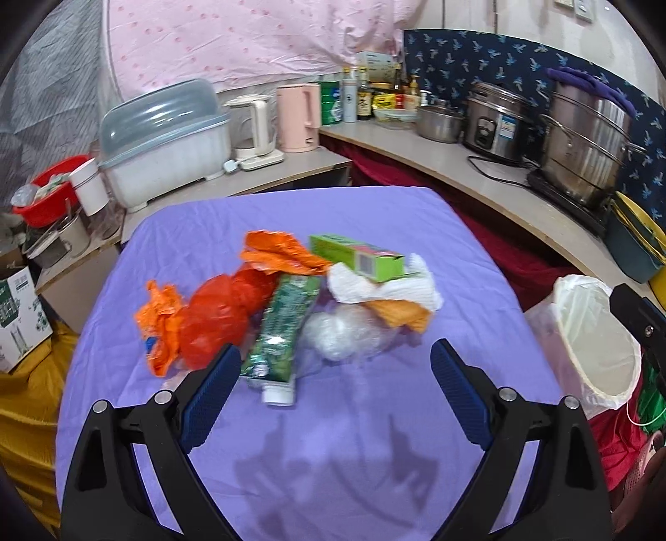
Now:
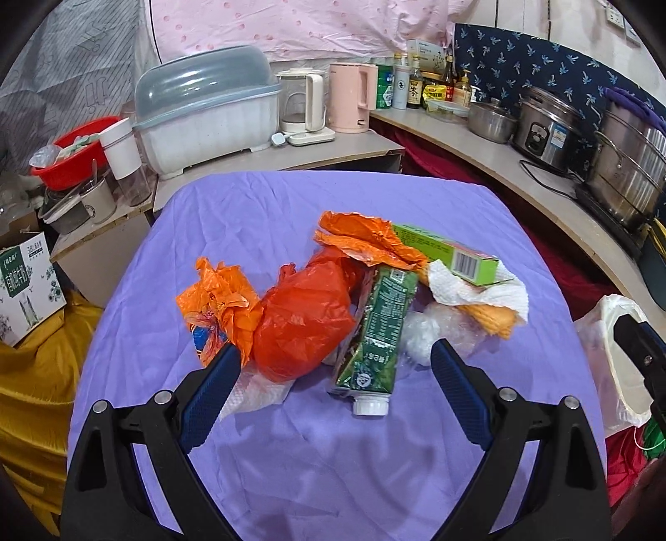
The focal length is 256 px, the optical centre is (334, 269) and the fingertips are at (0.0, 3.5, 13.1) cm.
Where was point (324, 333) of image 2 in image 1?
[216, 329]
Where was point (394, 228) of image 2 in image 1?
[309, 239]
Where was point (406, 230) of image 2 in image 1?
[322, 239]
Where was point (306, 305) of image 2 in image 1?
[203, 308]
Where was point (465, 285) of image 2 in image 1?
[369, 284]
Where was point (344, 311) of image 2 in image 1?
[229, 311]
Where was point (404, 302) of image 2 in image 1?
[303, 303]
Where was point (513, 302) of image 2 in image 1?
[412, 294]
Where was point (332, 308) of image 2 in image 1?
[220, 309]
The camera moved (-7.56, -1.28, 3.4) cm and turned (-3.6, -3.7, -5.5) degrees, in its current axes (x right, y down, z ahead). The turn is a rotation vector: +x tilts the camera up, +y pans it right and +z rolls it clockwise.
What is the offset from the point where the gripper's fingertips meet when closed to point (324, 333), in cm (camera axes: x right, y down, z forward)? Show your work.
Same point in image 1: (216, 329)
Lens distortion: too large to triangulate
Estimated depth ≈ 15.6 cm
Right of the camera = (x - centre x) · depth / focal length = (324 - 334) · 15.6 / 256 = -0.6 cm
Down from the camera = (y - centre y) · depth / focal length = (333 - 269) · 15.6 / 256 = 3.9 cm
From the fingertips = (right, down, depth) - fingertips = (-0.6, 3.9, 15.6) - (0.0, 3.5, 13.1) = (-0.6, 0.4, 2.5) cm
If I closed now, would that point be between the fingertips? no
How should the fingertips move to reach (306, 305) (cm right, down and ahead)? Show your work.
Same point in image 1: (203, 308)
Lens distortion: too large to triangulate
Estimated depth ≈ 15.6 cm
Right of the camera = (x - centre x) · depth / focal length = (306 - 334) · 15.6 / 256 = -1.7 cm
Down from the camera = (y - centre y) · depth / focal length = (305 - 269) · 15.6 / 256 = 2.2 cm
From the fingertips = (right, down, depth) - fingertips = (-1.7, 2.2, 15.6) - (0.0, 3.5, 13.1) = (-1.7, -1.3, 2.5) cm
If I closed now, would that point be between the fingertips? no
